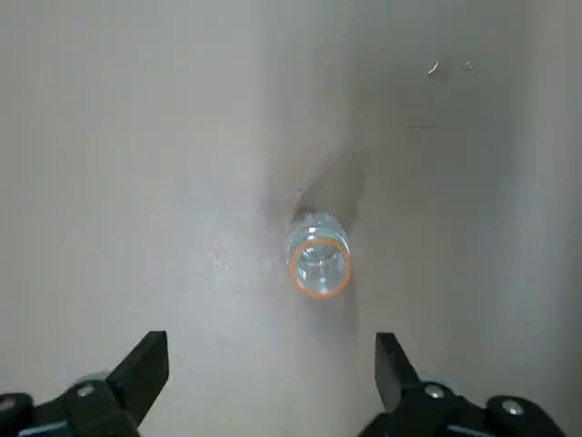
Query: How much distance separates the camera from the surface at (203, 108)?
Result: 32.5 centimeters
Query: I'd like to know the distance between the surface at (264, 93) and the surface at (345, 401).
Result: 32.0 centimeters
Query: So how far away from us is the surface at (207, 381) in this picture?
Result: 37.1 centimeters
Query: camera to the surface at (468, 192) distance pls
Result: 33.0 centimeters
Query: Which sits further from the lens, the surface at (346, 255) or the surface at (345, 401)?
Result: the surface at (345, 401)
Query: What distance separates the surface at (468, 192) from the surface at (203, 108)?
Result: 26.0 centimeters
